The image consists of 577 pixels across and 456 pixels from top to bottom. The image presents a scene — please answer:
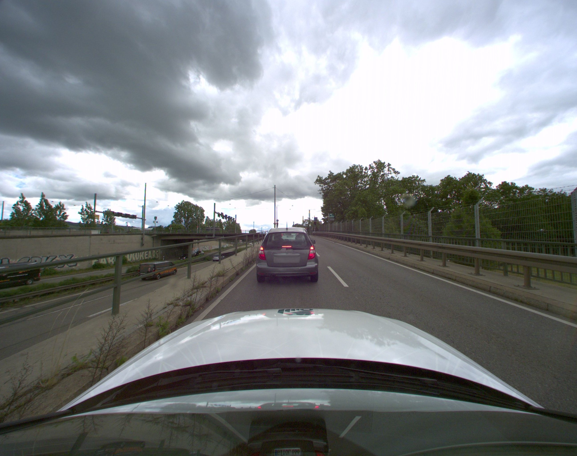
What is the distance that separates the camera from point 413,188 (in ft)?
187

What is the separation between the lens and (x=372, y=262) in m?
9.37

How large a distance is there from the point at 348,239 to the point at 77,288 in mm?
25081

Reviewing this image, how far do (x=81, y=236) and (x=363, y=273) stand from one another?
46.2m

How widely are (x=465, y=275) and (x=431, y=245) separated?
215cm

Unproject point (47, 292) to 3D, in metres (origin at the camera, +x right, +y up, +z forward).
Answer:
(-18.85, -4.94, 16.58)

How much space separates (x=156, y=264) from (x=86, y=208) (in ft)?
132

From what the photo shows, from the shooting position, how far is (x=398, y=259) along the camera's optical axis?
9666mm

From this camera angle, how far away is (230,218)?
71095 millimetres

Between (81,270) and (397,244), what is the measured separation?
153 ft

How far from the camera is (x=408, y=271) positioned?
7.60 m

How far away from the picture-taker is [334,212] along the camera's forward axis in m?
39.5

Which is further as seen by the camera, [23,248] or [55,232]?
[55,232]

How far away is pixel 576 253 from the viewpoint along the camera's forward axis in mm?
4743

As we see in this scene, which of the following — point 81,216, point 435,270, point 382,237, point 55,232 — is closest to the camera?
point 435,270

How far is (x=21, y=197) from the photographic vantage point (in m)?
37.3

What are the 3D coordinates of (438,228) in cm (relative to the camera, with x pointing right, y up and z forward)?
(626, -8, 928)

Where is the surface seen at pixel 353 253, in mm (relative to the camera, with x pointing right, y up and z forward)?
(3594, -1538, 12772)

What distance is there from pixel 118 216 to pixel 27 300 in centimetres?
5949

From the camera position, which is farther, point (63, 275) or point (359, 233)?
point (63, 275)

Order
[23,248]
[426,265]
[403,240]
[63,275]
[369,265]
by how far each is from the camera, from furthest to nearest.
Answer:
[63,275], [23,248], [403,240], [369,265], [426,265]

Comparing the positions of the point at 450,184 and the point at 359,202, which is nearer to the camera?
the point at 359,202

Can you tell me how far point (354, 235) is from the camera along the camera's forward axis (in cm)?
1840
